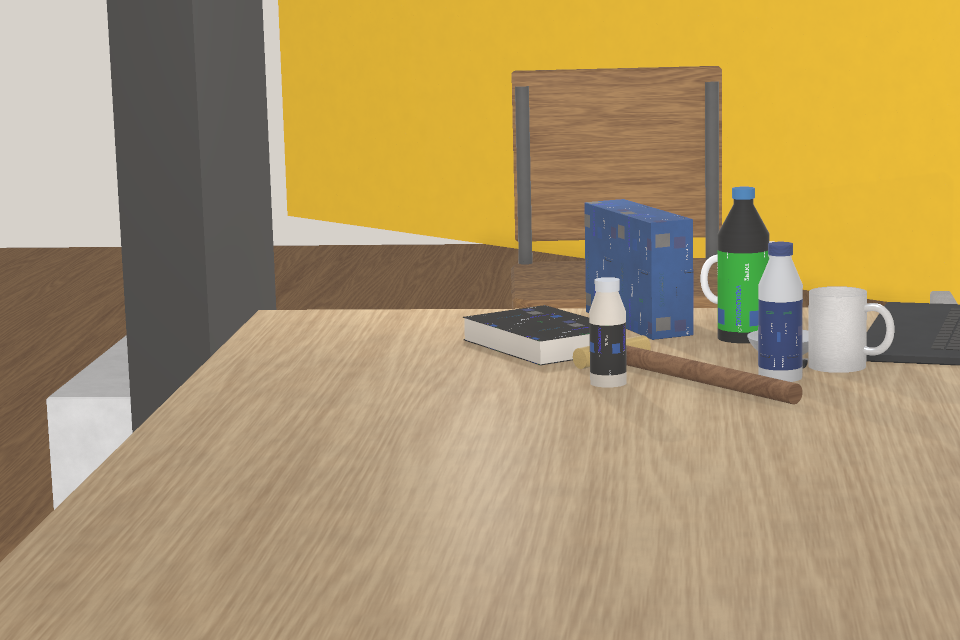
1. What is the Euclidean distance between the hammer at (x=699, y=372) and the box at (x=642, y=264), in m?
0.31 meters.
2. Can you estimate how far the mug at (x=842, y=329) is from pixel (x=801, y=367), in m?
0.07 meters.
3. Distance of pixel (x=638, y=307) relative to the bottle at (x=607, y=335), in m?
0.31 meters.
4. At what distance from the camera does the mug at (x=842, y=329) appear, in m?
2.61 meters.
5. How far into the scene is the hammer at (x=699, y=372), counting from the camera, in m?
2.57 meters.
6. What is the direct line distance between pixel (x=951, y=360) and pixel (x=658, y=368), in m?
0.37 meters.
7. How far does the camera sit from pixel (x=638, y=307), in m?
2.86 meters.
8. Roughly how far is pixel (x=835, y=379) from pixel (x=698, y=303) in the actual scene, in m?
1.34 meters.
